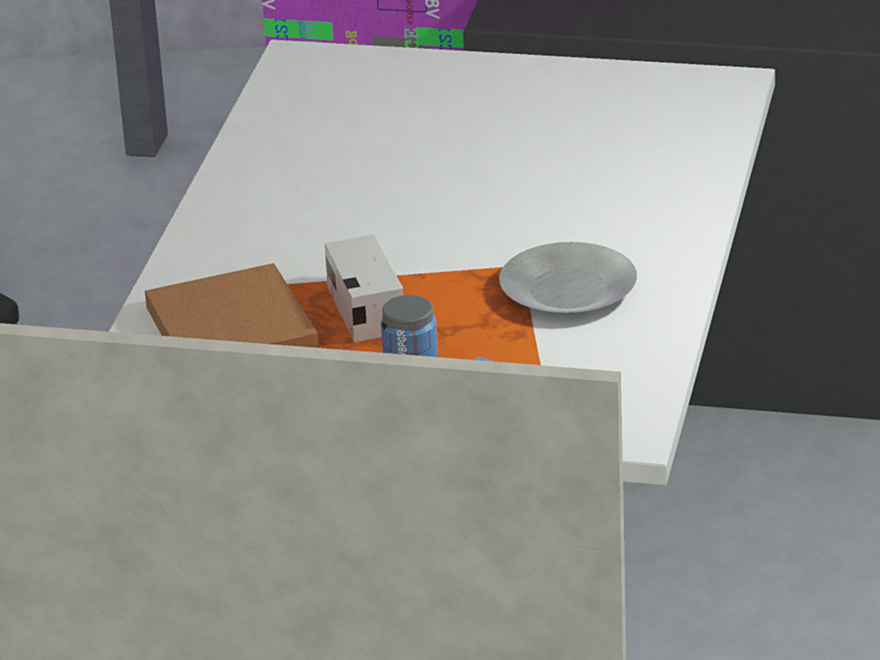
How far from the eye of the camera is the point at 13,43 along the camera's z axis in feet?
22.370

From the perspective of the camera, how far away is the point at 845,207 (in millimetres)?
5354

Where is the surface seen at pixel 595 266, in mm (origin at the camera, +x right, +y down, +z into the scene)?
(197, -80, 4208)

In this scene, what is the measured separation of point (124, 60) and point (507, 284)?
91.81 inches

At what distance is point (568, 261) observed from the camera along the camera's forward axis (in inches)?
166.16

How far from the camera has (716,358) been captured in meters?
5.558

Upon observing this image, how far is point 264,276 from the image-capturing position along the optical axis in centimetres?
418.8

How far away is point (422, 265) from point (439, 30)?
1371 mm

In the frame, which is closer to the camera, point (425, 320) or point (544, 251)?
point (425, 320)

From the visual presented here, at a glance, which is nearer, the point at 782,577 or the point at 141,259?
the point at 782,577

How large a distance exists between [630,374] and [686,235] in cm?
33.9

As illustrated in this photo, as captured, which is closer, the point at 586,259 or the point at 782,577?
the point at 586,259

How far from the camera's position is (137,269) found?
6.086 metres

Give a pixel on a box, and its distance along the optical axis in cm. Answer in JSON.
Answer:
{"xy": [360, 284], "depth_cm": 408.4}

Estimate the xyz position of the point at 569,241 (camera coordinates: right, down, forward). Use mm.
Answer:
(165, -112, 4237)

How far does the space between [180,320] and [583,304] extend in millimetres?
502

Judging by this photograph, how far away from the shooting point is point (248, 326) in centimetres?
408.6

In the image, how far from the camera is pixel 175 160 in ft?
21.107
